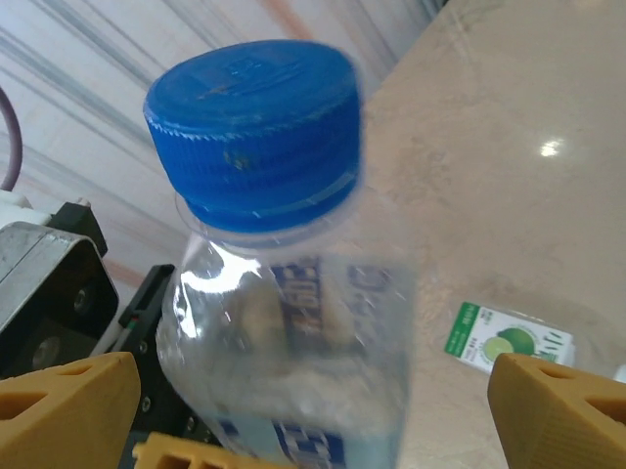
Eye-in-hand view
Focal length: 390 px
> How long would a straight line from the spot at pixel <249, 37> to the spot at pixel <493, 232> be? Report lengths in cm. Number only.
47.1
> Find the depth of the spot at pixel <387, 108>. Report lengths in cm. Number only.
64.3
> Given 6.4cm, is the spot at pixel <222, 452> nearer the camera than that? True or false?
false
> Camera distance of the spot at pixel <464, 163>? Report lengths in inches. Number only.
19.5
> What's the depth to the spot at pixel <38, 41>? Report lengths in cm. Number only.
49.4
